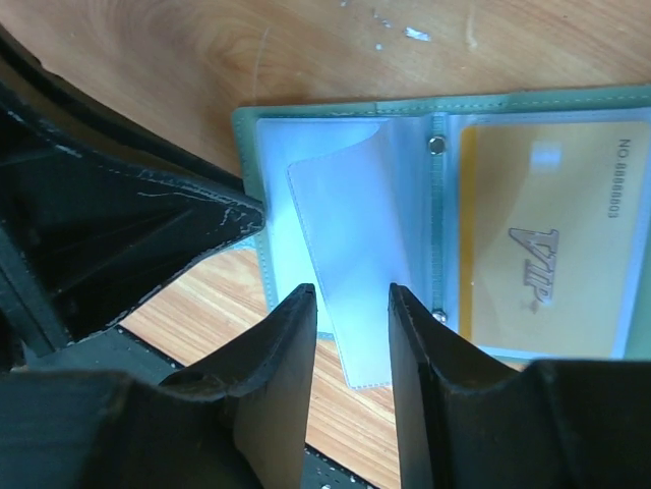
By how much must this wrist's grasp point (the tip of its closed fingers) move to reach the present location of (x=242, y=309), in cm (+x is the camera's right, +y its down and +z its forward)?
(-5.0, 1.6, 7.3)

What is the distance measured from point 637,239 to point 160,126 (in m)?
0.189

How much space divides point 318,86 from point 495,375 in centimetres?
12.3

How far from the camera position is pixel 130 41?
0.180m

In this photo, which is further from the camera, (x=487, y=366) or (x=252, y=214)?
(x=252, y=214)

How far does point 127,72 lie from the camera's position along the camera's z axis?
0.187 meters

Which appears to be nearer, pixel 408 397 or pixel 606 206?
pixel 408 397

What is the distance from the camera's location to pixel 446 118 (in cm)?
14.4

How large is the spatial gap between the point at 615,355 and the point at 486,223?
2.69 inches

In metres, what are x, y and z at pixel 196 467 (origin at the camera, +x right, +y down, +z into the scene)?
(-0.015, 0.025, 0.050)

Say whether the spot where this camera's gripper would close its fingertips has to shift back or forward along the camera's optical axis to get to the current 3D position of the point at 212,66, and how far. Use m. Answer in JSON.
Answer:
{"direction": "forward", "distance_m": 0.022}

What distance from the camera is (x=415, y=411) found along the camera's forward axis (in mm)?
79

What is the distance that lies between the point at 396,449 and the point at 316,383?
0.179 ft

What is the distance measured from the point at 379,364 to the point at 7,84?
147 mm

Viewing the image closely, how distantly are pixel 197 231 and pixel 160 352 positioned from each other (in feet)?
0.442

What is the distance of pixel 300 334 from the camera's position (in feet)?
0.356

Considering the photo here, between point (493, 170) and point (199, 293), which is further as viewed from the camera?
point (199, 293)

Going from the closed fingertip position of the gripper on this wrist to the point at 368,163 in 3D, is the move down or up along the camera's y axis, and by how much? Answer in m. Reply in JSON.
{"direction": "up", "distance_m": 0.043}

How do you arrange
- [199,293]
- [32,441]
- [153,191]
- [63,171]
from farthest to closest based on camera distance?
[199,293]
[153,191]
[63,171]
[32,441]

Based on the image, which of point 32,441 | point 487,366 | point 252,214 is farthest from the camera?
point 252,214

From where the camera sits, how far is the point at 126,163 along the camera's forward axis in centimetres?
12.0

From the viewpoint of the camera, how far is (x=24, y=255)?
0.365ft

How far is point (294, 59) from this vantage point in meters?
0.158

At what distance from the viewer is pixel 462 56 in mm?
137

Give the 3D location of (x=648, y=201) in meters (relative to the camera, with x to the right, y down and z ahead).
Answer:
(0.103, -0.014, 0.132)

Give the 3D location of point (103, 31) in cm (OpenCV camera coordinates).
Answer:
(-9.1, -8.7, 18.2)

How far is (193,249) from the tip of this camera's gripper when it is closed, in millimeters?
59
